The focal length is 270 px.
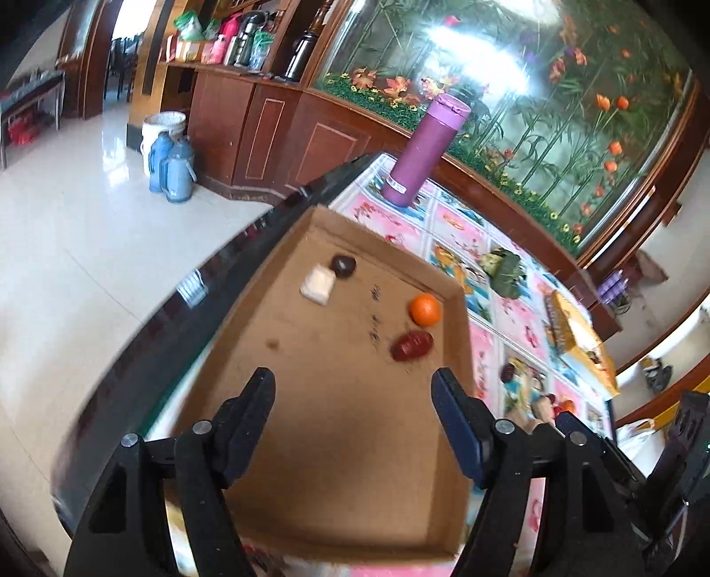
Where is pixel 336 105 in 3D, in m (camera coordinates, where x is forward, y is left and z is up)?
(1.065, 0.083, 0.923)

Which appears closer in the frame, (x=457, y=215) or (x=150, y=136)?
(x=457, y=215)

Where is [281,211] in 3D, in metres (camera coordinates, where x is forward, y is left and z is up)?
(0.325, 0.092, 0.111)

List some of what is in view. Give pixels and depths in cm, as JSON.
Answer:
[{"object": "shallow cardboard tray", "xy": [337, 466], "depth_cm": 17.1}, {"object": "dark round chestnut", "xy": [343, 265], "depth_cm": 27.5}, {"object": "pale chunk", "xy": [317, 284], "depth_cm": 23.3}, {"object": "wrinkled red date", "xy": [412, 346], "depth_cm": 24.2}]

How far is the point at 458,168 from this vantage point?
1116 millimetres

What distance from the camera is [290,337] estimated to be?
22.1 cm

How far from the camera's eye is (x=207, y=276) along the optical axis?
22.7 centimetres

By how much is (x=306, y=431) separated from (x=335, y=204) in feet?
0.972

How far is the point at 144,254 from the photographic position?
3.214 feet

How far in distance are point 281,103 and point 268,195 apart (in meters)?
0.574

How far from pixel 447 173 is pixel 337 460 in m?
1.292

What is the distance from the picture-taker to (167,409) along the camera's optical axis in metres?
0.144

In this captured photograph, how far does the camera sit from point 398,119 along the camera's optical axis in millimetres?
1087

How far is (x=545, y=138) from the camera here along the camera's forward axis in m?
0.934

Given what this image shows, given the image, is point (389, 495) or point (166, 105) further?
point (166, 105)

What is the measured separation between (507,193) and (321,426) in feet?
4.639

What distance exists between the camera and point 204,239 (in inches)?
46.46

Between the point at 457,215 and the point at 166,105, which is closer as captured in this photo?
the point at 457,215
